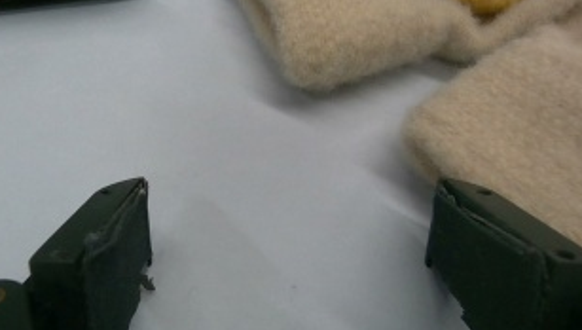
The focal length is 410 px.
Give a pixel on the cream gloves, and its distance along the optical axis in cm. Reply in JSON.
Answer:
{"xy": [535, 116], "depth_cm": 10.7}

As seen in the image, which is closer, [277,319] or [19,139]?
[277,319]

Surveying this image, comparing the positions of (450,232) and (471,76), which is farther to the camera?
(471,76)

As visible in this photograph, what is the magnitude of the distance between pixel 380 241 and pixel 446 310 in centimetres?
2.2

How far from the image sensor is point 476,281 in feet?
0.250

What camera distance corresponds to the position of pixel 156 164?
0.383 ft

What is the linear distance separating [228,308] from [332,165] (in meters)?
0.049

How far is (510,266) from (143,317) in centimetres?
7.8

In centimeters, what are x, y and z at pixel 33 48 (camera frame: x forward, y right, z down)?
(13.8, -9.0, -4.1)

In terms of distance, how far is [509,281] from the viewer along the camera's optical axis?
0.068 metres

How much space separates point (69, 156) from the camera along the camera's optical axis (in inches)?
4.58

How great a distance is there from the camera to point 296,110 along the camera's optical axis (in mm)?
129

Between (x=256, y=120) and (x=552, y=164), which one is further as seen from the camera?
(x=256, y=120)

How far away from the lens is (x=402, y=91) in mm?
135

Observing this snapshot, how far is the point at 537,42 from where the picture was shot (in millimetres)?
119

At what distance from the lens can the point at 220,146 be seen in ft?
0.396

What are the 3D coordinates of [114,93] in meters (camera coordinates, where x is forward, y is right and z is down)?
(0.129, -0.057, -0.023)

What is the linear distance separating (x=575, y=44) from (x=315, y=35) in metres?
0.069
